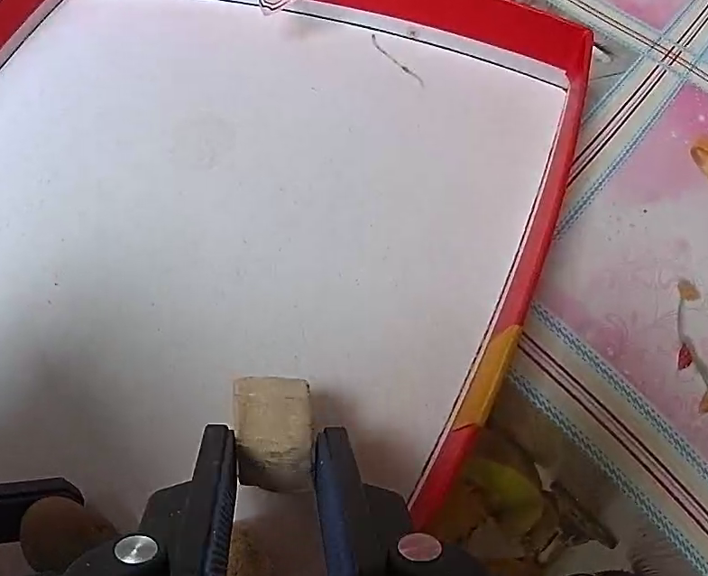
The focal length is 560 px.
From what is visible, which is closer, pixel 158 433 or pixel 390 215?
pixel 158 433

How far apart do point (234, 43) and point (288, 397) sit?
154mm

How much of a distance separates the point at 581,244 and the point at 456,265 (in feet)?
0.141

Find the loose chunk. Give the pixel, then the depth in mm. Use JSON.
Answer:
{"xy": [250, 569], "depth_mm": 116}

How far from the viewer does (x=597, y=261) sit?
0.160 meters

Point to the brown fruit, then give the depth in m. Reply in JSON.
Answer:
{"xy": [59, 533], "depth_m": 0.112}

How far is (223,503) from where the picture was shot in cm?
9.0

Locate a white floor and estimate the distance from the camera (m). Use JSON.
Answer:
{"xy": [167, 239], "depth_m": 0.169}

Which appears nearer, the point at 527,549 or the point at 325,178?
the point at 527,549

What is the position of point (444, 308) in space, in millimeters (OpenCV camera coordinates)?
(25, 6, 153)

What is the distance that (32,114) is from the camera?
20.3 centimetres

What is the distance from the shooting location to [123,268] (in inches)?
6.51

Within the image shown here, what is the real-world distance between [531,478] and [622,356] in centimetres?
4.4

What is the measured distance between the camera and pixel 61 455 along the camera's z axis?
14.1 centimetres

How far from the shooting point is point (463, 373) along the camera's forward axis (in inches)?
5.70

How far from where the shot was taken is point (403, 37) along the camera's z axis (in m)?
0.200

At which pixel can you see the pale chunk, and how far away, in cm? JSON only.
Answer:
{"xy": [272, 415], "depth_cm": 11.6}

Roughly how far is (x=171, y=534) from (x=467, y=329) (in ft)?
0.317

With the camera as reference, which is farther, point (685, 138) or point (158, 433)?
point (685, 138)

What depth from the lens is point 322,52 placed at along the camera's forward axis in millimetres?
199

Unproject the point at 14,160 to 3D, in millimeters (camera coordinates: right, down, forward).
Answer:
(-137, -54, 193)
